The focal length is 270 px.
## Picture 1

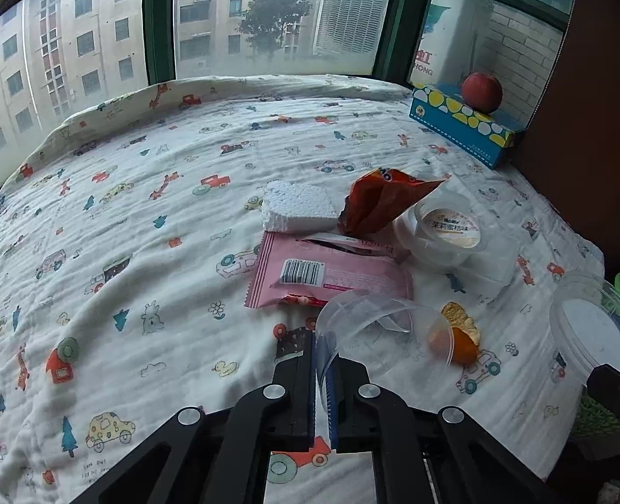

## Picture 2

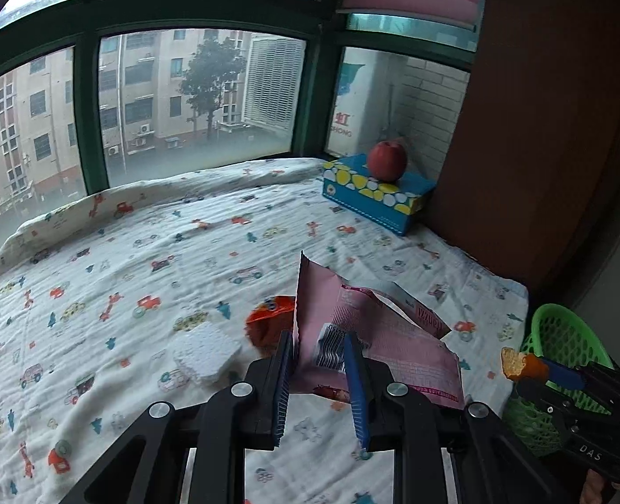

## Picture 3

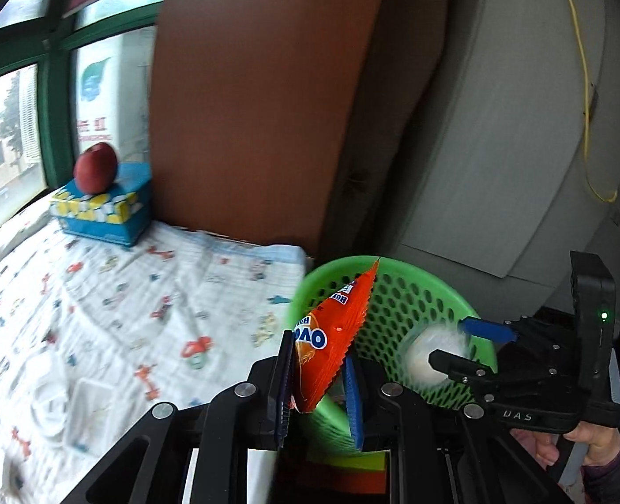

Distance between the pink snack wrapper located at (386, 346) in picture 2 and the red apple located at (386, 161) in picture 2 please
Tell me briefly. ~17.8 inches
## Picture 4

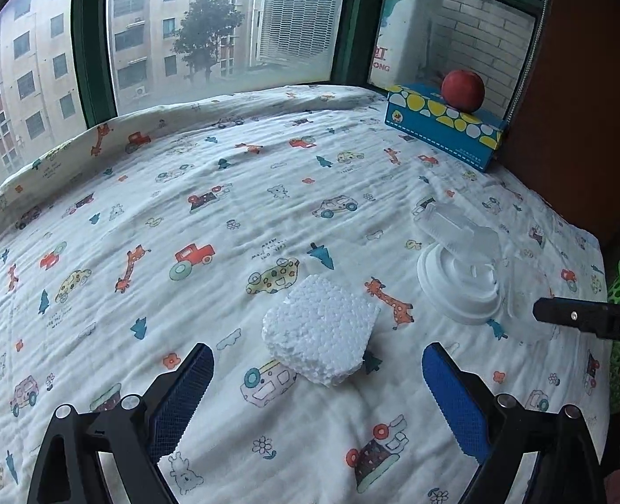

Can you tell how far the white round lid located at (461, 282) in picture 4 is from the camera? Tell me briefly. Around 8.3 inches.
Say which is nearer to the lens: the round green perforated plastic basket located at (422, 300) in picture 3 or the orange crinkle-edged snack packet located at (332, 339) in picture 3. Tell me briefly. The orange crinkle-edged snack packet, it seems.
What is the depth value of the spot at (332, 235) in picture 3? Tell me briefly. Close to 31.5 inches.
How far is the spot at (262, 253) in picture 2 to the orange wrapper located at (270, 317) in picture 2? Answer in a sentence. The distance is about 8.3 inches.
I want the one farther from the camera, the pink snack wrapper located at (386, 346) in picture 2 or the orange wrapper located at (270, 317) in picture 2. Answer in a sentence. That's the orange wrapper.
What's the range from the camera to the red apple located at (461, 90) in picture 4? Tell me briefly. About 14.0 inches from the camera.
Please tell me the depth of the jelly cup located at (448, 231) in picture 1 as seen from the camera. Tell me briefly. 8.6 inches, roughly.
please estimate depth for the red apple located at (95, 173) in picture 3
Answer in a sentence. I'd say 12.9 inches.
